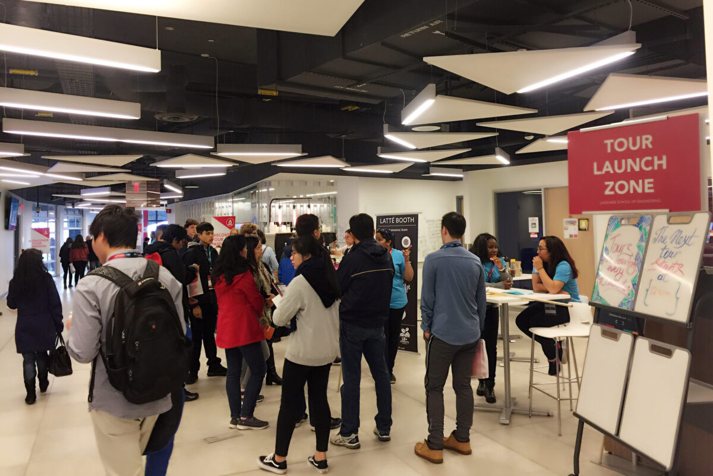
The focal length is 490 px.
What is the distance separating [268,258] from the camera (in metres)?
6.82

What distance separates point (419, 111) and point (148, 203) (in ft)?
45.8

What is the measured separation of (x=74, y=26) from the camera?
235 inches

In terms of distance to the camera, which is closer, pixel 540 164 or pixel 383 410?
pixel 383 410

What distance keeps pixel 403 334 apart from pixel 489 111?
10.3ft

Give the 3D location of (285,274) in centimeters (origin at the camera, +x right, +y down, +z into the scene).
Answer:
(-88, 45, 600)

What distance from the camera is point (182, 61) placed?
7.49m

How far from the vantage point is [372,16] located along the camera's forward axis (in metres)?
4.63

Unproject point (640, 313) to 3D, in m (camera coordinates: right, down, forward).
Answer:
(1.61, 0.43, 2.77)

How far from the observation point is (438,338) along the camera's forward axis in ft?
11.5

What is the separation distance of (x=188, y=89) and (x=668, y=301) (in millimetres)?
7766

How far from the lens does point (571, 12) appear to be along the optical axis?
14.8 feet

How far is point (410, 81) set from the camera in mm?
6055

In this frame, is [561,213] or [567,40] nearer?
[567,40]

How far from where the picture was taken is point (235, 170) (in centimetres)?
1465

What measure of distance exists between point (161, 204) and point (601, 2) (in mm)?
21653

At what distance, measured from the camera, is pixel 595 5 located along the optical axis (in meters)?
4.28

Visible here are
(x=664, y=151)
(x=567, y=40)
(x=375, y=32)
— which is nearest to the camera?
(x=664, y=151)

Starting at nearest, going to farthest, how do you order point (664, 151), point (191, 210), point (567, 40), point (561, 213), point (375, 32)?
point (664, 151), point (375, 32), point (567, 40), point (561, 213), point (191, 210)

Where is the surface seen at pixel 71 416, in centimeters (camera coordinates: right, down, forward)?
(-272, 170, 462)

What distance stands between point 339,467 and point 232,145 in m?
5.83

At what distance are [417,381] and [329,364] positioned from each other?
2542 mm

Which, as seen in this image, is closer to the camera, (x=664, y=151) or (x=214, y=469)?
(x=664, y=151)
